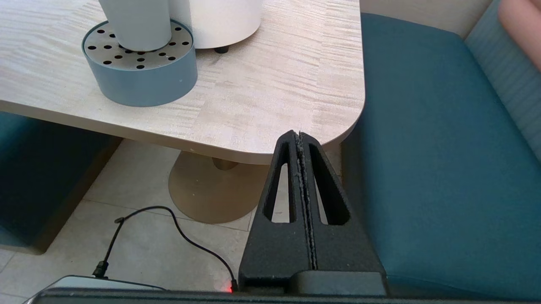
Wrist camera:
Of the round drip tray at (142, 80) and the surface at (67, 208), which sits deeper in the scene? Answer in a sentence. -> Comparing how far the round drip tray at (142, 80) and the surface at (67, 208) are from the camera, the farther is the surface at (67, 208).
Of the surface at (129, 20) and the surface at (506, 236), which sits deeper in the scene? Answer in a sentence. -> Comparing how far the surface at (129, 20) and the surface at (506, 236) are from the camera, the farther is the surface at (506, 236).
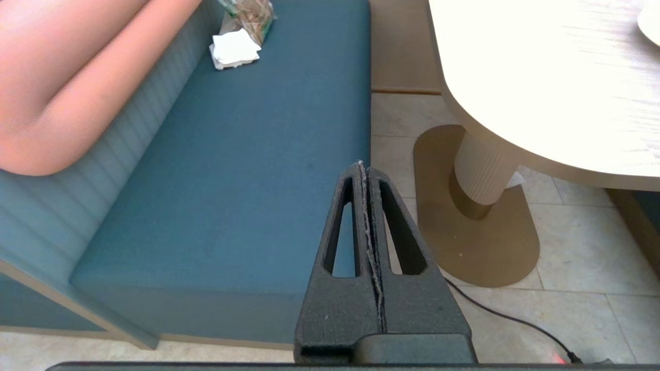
Of the bench seat at (248, 170) and the surface at (276, 272), which sits deeper in the scene? Answer in a sentence. -> Comparing how far the bench seat at (248, 170) and the surface at (276, 272) are from the camera, the farther is the bench seat at (248, 170).
Of the surface at (542, 253) and the surface at (466, 39), which sits deeper in the scene? Answer in a sentence. -> Comparing how far the surface at (542, 253) and the surface at (466, 39) are from the camera, the farther is the surface at (542, 253).
